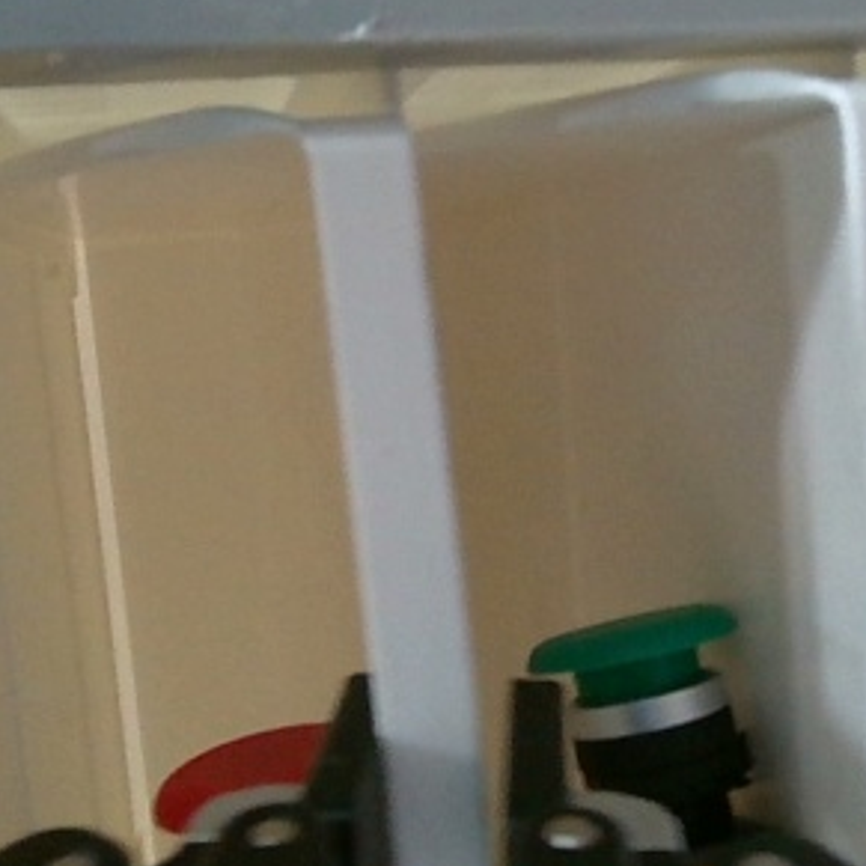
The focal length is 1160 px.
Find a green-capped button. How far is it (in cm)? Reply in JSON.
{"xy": [626, 659], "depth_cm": 20.1}
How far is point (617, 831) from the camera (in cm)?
11.8
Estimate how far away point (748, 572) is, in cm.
19.3
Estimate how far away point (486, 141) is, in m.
0.168
